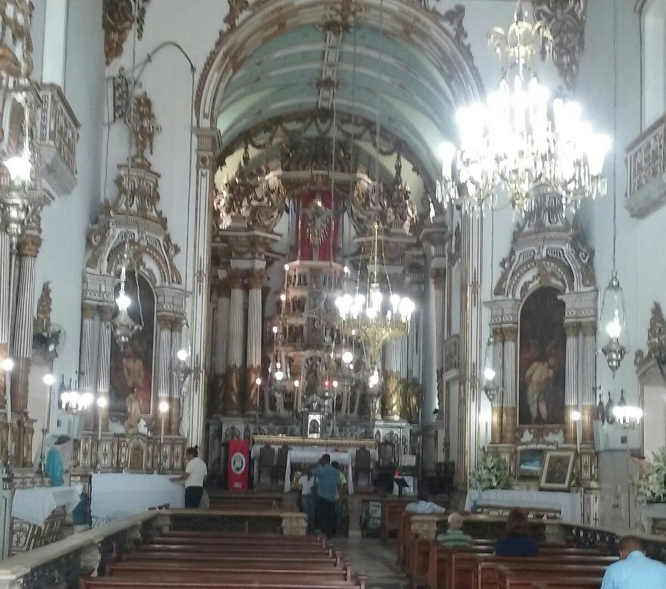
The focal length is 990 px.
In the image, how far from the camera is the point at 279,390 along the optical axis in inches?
973

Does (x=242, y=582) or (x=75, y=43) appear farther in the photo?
(x=75, y=43)

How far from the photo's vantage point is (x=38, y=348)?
13.1 metres

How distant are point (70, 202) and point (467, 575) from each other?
9.07 meters

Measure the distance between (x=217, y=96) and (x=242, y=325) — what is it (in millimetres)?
8170

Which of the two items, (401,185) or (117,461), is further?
(401,185)

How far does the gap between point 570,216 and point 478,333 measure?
2.62 m

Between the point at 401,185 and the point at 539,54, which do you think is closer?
the point at 539,54

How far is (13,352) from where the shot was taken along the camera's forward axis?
39.5 feet

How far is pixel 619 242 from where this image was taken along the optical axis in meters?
15.7

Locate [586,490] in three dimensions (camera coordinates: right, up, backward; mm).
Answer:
(4053, -3127, -15828)

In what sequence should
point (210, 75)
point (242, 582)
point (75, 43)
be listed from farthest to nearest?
point (210, 75) → point (75, 43) → point (242, 582)

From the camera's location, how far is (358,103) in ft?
79.7

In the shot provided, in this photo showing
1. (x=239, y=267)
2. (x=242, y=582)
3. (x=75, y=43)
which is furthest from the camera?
(x=239, y=267)

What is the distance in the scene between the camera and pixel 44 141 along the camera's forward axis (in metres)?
12.5

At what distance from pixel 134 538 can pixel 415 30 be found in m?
12.2

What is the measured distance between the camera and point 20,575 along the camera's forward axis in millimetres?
5062

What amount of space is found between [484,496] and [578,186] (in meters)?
8.34

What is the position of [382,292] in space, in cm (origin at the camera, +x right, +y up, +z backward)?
(132, 4, -2644)

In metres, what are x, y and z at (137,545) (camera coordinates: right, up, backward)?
(-1.84, -2.36, -9.33)

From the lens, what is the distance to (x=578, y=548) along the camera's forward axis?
9.83 meters

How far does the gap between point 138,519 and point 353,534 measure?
867cm

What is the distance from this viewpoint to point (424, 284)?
86.3ft
